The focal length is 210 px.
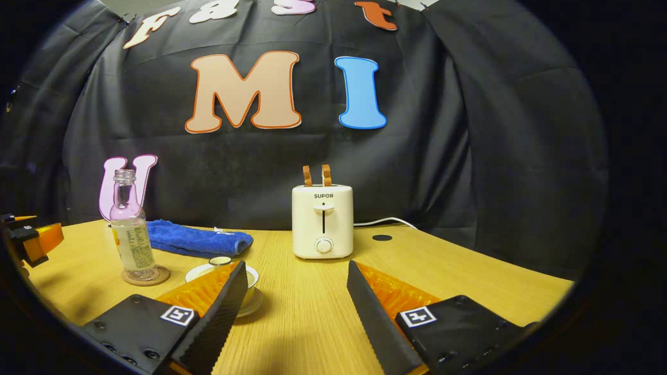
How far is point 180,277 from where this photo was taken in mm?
258

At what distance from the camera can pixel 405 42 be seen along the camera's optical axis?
27.10 inches

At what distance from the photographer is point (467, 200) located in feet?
2.298

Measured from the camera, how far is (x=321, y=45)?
0.620m

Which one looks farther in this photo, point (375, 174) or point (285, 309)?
point (375, 174)

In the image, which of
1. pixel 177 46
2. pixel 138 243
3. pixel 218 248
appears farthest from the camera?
pixel 177 46

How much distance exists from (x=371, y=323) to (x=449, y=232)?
2.676ft

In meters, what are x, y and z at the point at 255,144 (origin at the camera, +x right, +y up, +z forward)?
(-0.258, 0.164, 0.637)

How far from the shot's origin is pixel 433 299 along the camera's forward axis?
3.59 inches

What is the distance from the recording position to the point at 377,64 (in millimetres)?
674

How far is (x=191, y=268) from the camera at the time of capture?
303mm

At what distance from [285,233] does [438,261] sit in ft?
1.574

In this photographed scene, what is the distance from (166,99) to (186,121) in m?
0.160

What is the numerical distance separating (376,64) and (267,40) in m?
0.446

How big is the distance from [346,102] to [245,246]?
61.7 cm

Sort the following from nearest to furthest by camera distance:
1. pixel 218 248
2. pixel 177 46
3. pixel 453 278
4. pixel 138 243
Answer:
pixel 138 243 → pixel 453 278 → pixel 218 248 → pixel 177 46

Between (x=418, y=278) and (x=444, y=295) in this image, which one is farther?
(x=418, y=278)

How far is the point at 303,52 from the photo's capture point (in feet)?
2.002

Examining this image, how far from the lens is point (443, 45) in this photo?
0.686 metres

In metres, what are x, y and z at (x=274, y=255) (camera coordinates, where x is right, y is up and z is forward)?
(-0.134, -0.184, 0.448)

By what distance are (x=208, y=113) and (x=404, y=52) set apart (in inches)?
33.92

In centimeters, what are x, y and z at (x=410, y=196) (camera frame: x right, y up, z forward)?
(30.0, -4.0, 76.1)

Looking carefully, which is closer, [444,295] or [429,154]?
[444,295]
